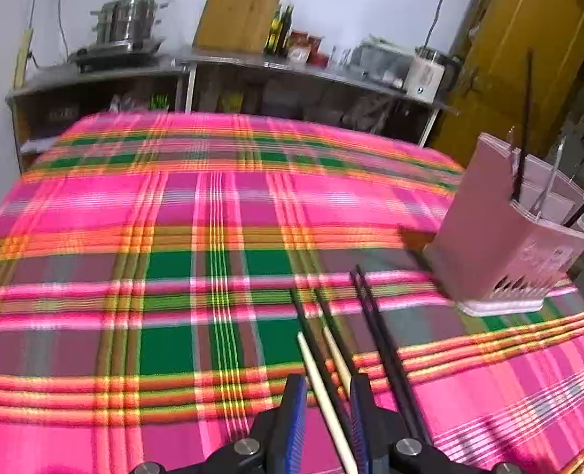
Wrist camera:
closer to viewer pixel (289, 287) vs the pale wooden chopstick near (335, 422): pale wooden chopstick near (335, 422)
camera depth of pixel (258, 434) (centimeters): 7.7
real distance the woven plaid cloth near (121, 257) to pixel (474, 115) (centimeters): 168.6
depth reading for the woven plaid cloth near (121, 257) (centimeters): 23.8
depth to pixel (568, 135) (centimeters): 257.4
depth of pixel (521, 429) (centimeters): 16.8
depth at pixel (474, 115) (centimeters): 140.0
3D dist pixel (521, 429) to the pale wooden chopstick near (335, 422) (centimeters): 15.0
